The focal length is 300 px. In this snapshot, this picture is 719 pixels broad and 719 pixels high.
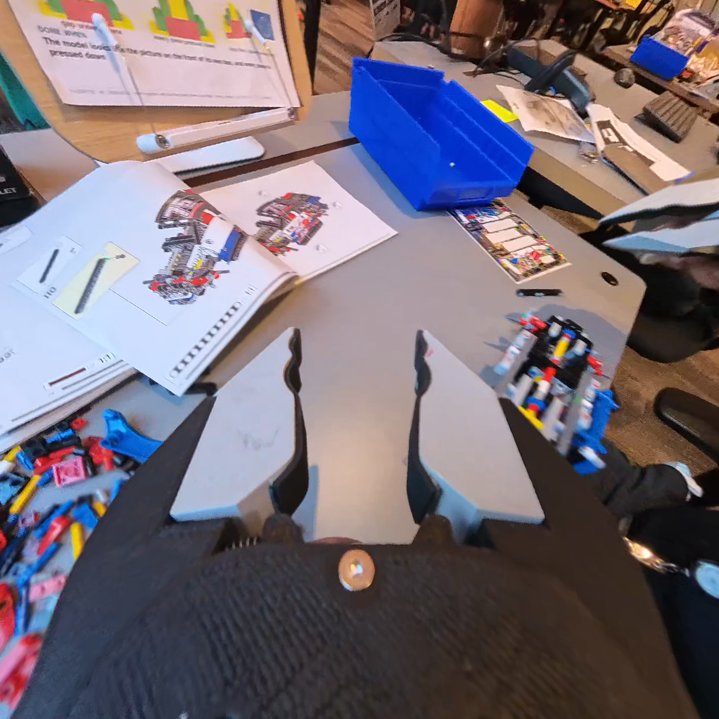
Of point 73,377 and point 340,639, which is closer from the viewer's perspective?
point 340,639

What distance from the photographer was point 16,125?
124.0 cm

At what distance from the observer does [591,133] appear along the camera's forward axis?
0.647m

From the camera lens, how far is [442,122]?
628 mm

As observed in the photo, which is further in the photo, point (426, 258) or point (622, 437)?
point (622, 437)

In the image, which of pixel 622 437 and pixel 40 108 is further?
pixel 622 437

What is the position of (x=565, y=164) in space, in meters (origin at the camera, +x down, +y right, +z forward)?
(-0.359, 0.380, 0.557)

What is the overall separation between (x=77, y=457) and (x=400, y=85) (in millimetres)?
755

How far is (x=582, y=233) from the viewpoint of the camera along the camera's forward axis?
0.641m

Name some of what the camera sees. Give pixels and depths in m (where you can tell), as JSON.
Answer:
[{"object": "blue bin", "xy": [436, 136]}, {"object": "sticker sheet", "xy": [509, 241], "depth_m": 0.531}, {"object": "partly built lego model", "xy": [556, 385], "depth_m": 0.295}, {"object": "grey table", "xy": [369, 280], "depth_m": 0.396}, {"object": "printed sheet", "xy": [163, 51], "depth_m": 0.307}, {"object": "open instruction book", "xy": [175, 253], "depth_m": 0.285}]

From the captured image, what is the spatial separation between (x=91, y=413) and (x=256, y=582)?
0.275 meters

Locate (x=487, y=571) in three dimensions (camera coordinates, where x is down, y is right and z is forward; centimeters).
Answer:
(3.5, 2.1, 5.0)

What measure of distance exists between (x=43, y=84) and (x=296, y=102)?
28.0 cm

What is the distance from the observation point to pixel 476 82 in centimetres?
68.8

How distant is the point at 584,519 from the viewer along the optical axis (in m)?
0.061

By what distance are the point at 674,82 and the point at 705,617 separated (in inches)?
116.01

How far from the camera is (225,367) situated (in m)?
0.287

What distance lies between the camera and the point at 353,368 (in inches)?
12.63
